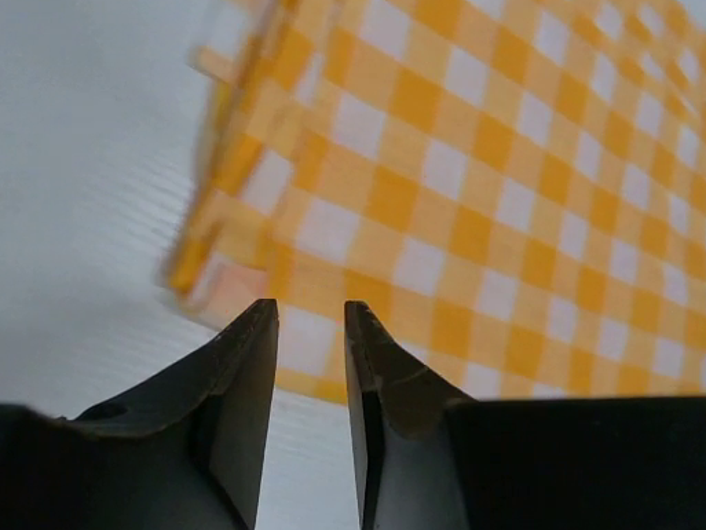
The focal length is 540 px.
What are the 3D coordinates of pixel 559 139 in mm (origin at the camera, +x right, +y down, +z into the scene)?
(119, -72, 311)

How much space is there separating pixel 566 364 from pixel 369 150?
0.174 meters

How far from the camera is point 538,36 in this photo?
0.300 metres

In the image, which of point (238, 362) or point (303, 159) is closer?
point (238, 362)

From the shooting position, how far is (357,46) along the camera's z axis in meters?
0.239

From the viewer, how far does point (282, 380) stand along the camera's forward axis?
231 millimetres

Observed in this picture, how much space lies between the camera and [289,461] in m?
0.240

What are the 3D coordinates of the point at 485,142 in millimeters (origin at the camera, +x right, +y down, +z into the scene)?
(69, -64, 280)

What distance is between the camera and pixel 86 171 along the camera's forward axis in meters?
0.191

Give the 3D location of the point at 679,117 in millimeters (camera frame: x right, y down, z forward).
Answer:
(230, -104, 380)

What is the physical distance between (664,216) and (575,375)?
138 mm

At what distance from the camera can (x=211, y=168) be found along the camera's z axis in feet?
0.681

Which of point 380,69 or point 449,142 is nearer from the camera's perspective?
point 380,69

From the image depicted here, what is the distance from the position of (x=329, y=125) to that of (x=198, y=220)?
0.234ft

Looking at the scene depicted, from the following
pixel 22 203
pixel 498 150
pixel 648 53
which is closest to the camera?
pixel 22 203

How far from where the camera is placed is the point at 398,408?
7.6cm

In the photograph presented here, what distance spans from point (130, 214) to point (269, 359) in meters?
0.099

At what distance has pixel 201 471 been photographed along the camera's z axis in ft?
0.224

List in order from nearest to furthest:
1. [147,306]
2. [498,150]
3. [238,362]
[238,362] → [147,306] → [498,150]

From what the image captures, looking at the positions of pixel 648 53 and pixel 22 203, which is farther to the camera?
pixel 648 53

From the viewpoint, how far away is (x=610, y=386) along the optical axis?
1.107ft

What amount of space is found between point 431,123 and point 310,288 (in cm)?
10.3

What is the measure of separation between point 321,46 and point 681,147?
0.291 m
